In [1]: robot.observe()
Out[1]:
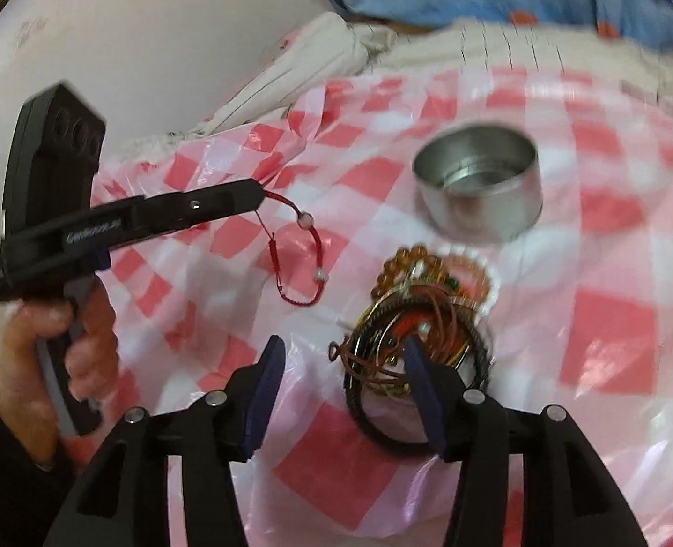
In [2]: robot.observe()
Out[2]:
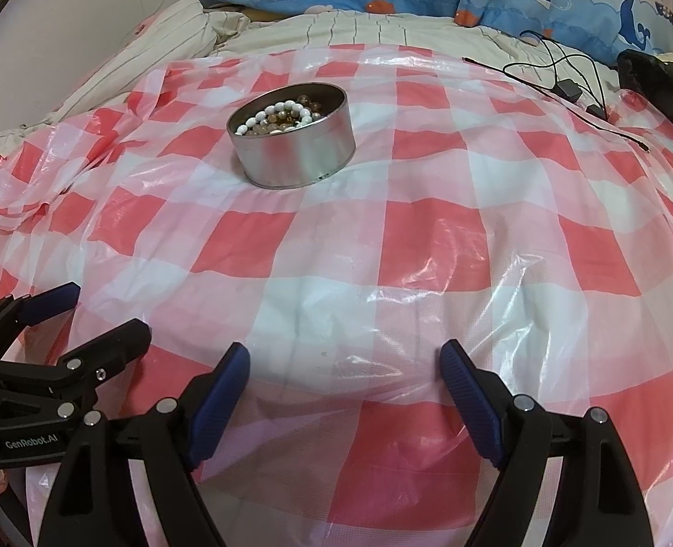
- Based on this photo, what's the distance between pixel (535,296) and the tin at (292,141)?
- Approx. 17.1 centimetres
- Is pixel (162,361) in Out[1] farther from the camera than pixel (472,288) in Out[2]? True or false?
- True
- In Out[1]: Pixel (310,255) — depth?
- Approx. 22.6 centimetres
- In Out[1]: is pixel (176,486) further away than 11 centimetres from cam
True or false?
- True
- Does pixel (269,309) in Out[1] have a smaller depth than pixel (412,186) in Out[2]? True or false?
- False
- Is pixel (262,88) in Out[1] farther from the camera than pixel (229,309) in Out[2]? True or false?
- True
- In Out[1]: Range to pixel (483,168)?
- Approx. 21.9 centimetres
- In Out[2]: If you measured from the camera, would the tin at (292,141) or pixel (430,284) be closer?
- Pixel (430,284)
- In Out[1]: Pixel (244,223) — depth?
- Approx. 29.9 centimetres
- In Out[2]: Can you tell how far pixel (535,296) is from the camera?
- Approx. 11.3 centimetres
